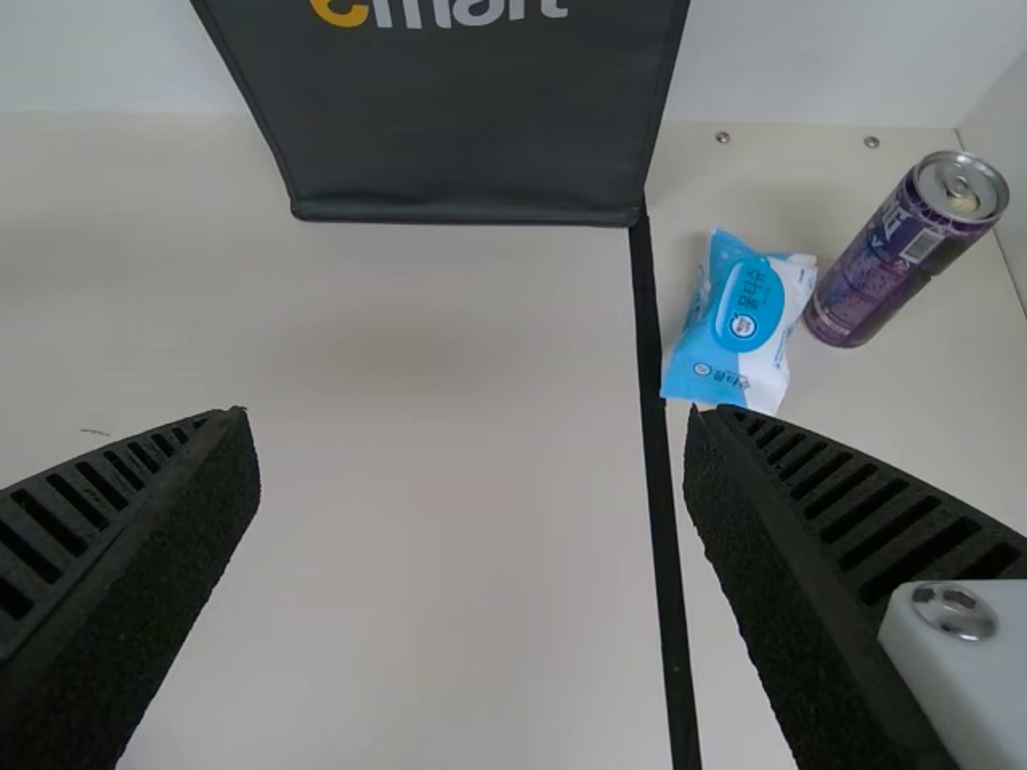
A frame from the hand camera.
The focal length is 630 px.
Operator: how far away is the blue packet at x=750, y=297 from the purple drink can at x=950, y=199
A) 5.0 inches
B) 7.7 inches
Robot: A)
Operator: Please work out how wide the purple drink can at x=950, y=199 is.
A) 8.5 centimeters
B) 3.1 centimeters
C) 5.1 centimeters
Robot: C)
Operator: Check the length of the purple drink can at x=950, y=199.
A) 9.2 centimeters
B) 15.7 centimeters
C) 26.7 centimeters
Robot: B)
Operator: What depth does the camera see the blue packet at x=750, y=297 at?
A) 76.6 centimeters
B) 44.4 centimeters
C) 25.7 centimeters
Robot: B)
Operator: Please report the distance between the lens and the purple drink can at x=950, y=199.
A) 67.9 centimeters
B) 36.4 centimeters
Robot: B)
